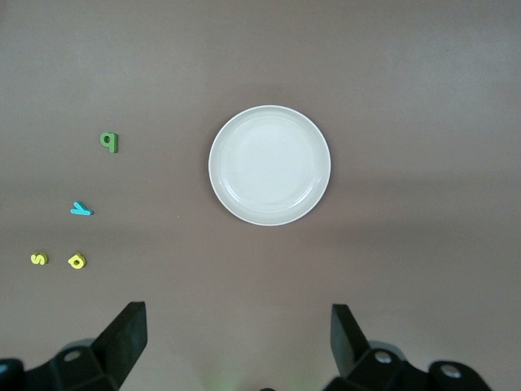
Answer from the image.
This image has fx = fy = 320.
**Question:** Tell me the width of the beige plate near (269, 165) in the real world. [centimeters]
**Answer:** 20.0 cm

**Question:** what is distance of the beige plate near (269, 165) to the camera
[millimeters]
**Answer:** 531 mm

